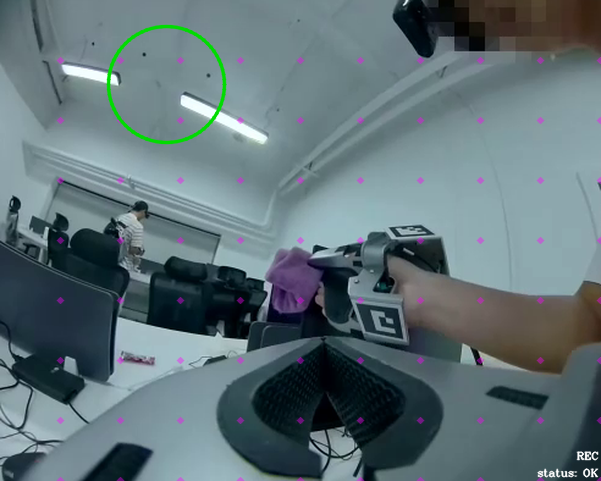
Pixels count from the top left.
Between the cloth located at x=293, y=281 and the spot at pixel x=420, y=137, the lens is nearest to the cloth located at x=293, y=281.
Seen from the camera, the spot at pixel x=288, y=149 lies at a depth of 306.9cm.
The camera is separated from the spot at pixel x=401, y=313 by 14.7cm.
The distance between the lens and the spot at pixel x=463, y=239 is 89.2cm.
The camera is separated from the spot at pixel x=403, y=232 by 22.3cm.
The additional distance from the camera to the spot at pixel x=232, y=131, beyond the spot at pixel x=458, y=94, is 176.5cm.
